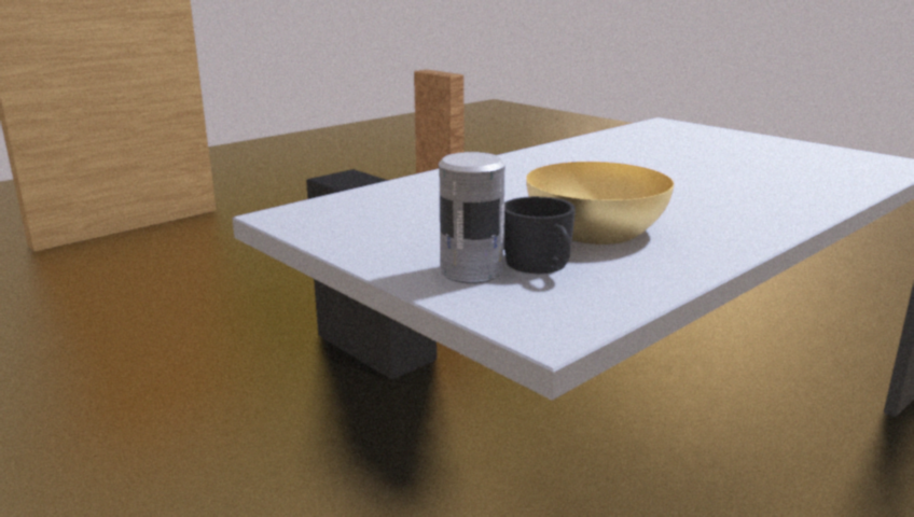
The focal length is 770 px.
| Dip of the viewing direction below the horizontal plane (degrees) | 21° |
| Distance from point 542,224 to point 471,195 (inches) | 3.3 inches |
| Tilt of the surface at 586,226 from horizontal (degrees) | 58° |
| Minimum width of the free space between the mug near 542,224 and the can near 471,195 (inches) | 0.2 inches |
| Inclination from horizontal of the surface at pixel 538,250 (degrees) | 84° |
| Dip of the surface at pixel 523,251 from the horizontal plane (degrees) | 83° |
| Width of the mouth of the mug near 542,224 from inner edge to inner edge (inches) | 2.7 inches |
